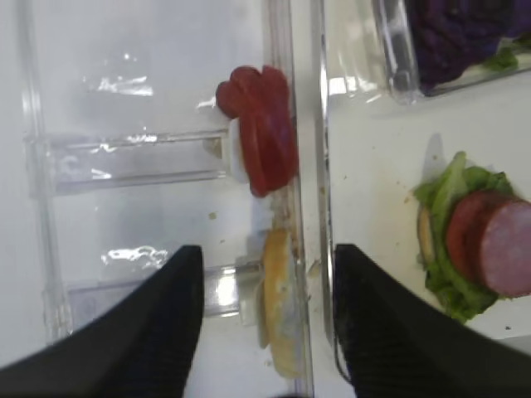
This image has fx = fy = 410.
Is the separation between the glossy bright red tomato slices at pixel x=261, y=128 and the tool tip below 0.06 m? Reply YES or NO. NO.
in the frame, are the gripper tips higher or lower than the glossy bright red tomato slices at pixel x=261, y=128 Lower.
